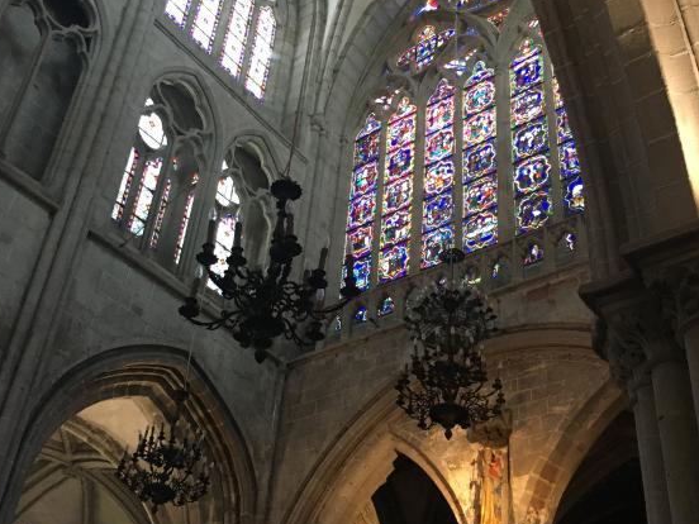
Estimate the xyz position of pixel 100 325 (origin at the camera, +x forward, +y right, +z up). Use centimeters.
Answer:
(1111, -271, -70)

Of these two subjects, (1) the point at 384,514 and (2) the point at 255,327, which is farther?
(1) the point at 384,514

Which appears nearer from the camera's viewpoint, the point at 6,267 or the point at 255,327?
the point at 255,327

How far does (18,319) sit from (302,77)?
7.42 metres

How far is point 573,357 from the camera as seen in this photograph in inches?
424

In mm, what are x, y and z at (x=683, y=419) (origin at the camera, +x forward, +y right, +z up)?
(4854, 1605, -758)

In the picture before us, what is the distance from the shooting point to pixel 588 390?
413 inches

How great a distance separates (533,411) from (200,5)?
794 centimetres

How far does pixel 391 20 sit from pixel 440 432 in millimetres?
8340

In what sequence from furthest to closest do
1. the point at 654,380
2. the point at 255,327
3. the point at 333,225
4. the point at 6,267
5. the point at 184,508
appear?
the point at 333,225 → the point at 184,508 → the point at 6,267 → the point at 255,327 → the point at 654,380

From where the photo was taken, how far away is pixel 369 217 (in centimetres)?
1512

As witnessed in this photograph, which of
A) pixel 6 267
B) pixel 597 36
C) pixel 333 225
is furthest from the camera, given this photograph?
pixel 333 225

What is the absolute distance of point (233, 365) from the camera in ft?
41.5

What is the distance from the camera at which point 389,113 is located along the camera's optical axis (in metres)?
16.3

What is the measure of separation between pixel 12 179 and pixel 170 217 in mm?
2798

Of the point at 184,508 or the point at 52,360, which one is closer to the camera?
the point at 52,360

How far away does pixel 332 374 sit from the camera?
12.7 meters

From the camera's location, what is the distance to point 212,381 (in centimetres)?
1222

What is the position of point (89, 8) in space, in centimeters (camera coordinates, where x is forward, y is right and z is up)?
(1262, -320, 313)

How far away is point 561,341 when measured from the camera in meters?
10.7

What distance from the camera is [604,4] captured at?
252 inches

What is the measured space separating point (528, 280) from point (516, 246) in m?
0.87

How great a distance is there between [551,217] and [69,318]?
5941 mm
